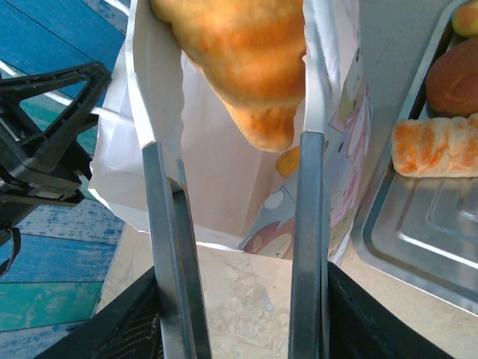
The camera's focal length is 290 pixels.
- Which is farther from the robot gripper's fingertips: the striped loaf at column 437, row 146, or the golden croissant at column 239, row 52?
- the striped loaf
- The brown bun at column 455, row 75 is the target. Does the golden croissant at column 239, row 52 need to go farther from the camera or closer to it to reach it? Answer with one word.
- farther
- To end up at the brown bun at column 455, row 75, should the golden croissant at column 239, row 52 be nudged left or right?
- right
